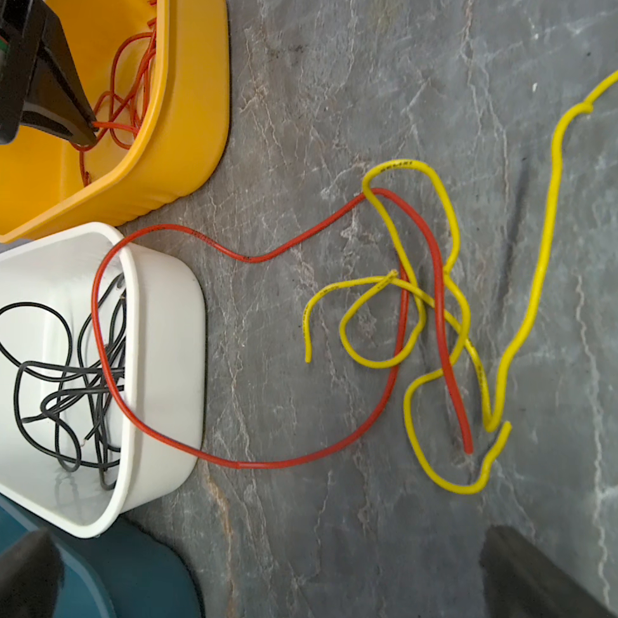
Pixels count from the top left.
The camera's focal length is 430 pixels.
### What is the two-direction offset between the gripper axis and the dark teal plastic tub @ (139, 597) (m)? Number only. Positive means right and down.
[-0.063, 0.140]

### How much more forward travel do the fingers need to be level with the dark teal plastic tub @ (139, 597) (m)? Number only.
0.079

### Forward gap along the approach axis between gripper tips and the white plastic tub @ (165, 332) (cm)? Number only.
14.5

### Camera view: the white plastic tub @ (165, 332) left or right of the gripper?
left

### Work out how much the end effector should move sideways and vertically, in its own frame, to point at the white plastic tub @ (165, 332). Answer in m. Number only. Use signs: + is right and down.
[-0.050, 0.027]

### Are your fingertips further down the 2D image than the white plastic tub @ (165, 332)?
yes

